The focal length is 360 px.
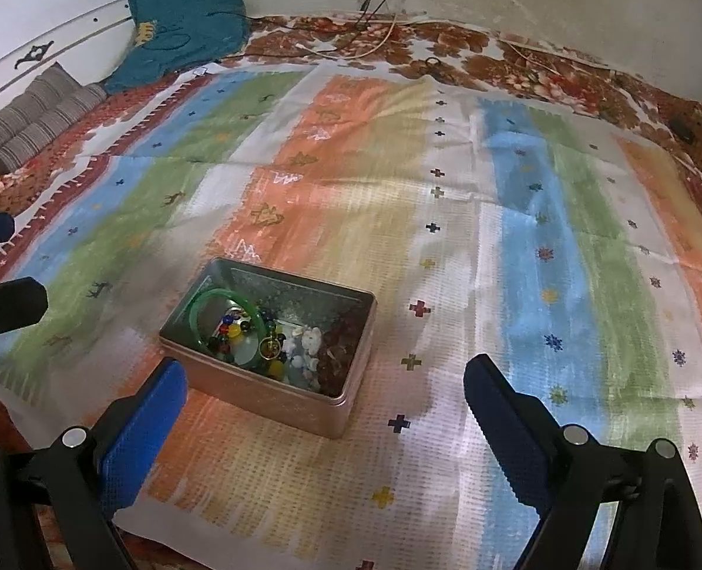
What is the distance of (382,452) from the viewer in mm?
238

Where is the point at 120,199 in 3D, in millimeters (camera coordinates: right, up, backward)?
(-326, 119, -426)

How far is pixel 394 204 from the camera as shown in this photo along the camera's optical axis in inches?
16.59

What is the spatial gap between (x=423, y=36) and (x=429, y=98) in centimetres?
39.5

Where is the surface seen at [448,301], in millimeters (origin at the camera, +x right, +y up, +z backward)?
(93, -16, -335)

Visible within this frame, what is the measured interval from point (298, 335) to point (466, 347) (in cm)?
14.5

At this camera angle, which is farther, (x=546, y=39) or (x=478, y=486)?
(x=546, y=39)

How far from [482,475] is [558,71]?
37.84 inches

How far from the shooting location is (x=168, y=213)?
40.2cm

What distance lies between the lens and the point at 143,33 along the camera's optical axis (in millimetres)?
757

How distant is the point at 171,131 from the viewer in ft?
1.788

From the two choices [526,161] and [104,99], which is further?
[104,99]

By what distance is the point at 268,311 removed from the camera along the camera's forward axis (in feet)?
1.026

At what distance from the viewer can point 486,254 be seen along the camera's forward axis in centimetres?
37.2

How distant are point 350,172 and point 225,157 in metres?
0.187

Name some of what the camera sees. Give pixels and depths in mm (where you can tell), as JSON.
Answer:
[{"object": "green bangle", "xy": [215, 302]}, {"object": "rectangular metal tin", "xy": [268, 401], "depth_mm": 230}, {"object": "dark brown bead bracelet", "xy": [338, 354]}, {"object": "striped cushion", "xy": [27, 117]}]

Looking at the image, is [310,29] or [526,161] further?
[310,29]

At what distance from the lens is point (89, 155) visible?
1.686 feet
